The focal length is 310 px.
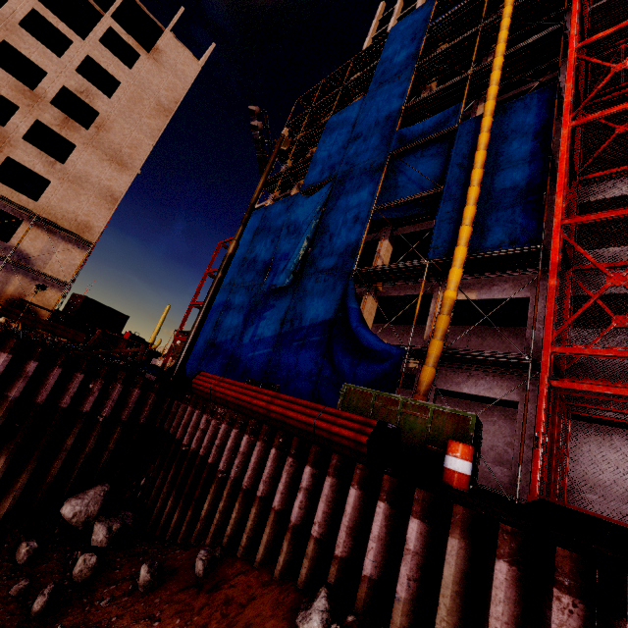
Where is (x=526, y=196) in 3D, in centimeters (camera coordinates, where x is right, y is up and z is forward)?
(788, 435, 1165)

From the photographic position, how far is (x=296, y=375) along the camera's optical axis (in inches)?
616

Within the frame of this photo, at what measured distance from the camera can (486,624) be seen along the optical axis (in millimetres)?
3230

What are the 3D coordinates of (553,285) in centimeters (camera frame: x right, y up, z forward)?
(667, 80, 873)

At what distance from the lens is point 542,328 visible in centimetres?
1102

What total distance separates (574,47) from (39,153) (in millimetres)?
35213

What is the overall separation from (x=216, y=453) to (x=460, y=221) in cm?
1202

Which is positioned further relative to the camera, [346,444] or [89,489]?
[89,489]

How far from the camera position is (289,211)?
77.0 ft

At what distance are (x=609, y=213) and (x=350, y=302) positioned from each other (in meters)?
9.10

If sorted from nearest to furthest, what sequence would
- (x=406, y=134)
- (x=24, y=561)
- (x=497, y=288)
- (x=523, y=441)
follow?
(x=24, y=561)
(x=523, y=441)
(x=497, y=288)
(x=406, y=134)

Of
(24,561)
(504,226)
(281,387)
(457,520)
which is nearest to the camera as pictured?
(457,520)

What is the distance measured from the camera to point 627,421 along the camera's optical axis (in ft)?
27.5

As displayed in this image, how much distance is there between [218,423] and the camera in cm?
793

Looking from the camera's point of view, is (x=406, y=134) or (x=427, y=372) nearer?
(x=427, y=372)

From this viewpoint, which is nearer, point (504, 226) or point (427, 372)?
point (427, 372)

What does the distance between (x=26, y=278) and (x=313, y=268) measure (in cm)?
2381

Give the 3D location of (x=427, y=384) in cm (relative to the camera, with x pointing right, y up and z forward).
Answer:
(349, -216, 966)

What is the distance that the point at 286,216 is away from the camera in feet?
79.0

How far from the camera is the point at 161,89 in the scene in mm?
32312

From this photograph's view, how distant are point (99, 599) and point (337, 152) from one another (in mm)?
24960

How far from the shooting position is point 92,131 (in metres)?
28.2

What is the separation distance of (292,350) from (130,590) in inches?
459
